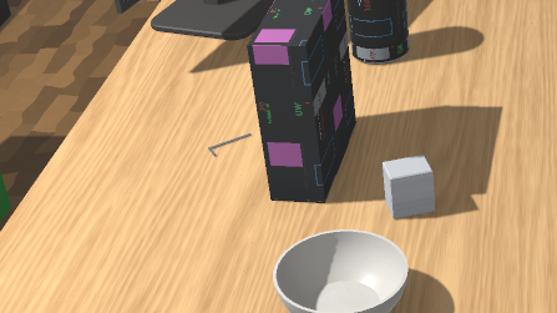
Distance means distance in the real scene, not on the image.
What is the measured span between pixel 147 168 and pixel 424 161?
332 millimetres

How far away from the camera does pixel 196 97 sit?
1.342 meters

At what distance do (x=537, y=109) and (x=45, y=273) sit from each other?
57.9 centimetres

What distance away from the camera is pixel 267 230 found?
108.2cm

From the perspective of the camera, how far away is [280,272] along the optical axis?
964mm

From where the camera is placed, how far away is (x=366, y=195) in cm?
111.3

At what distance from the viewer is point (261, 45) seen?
1023 millimetres

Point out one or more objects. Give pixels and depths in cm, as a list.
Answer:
- bowl (340, 278): 99.2 cm
- box (303, 89): 103.8 cm
- can (378, 13): 131.2 cm

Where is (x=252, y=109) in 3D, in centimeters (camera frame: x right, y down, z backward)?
(-3.2, -5.8, -129.9)

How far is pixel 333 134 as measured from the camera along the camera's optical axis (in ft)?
3.705

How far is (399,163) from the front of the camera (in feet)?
3.491

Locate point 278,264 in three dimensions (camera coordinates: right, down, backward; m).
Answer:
(0.000, 0.099, -0.960)

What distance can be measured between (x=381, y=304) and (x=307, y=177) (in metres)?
0.229

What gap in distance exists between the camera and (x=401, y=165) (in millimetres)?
1062
